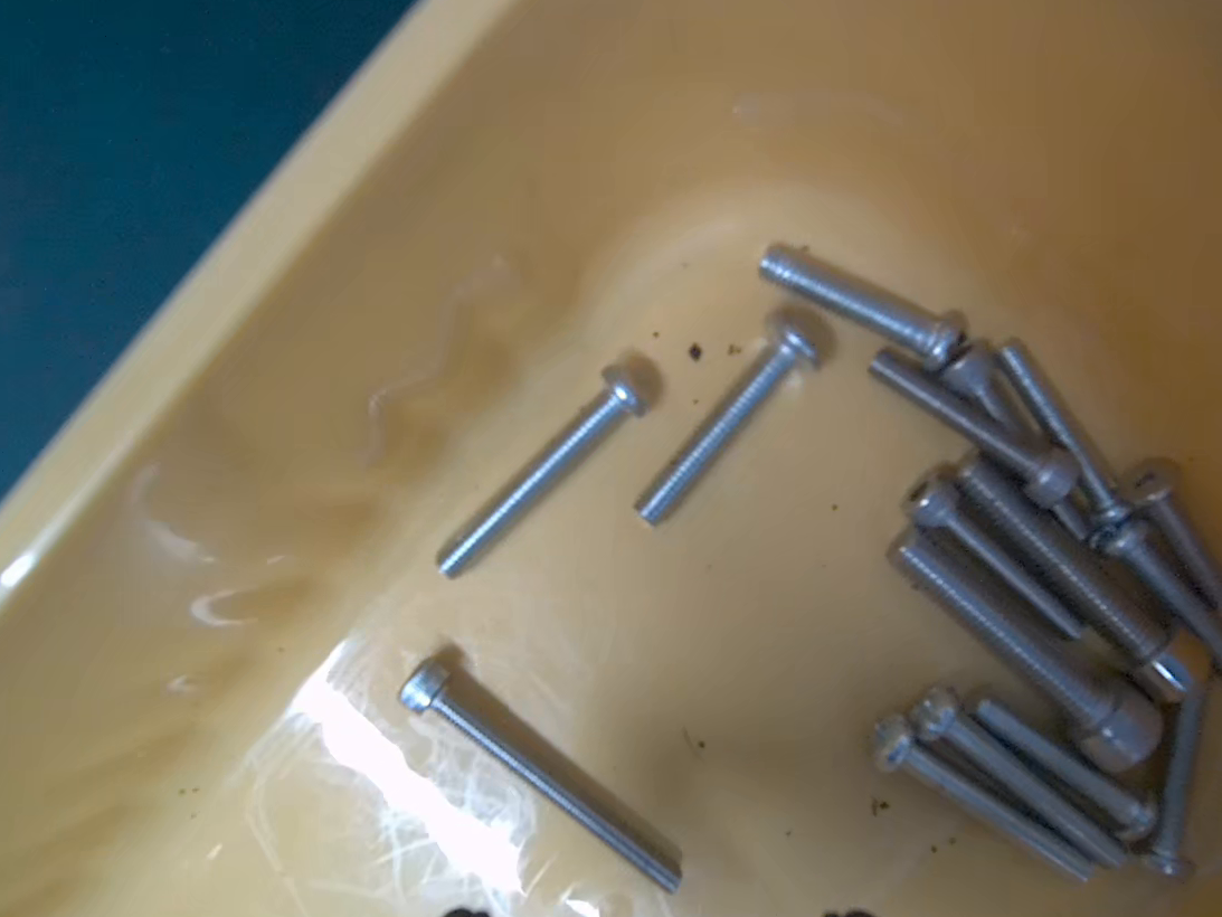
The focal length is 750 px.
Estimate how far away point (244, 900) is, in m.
0.136
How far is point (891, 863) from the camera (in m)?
0.136
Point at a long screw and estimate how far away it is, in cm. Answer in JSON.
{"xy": [426, 693], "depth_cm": 13.2}
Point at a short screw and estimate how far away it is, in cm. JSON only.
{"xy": [619, 399], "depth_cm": 13.0}
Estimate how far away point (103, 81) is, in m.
0.132
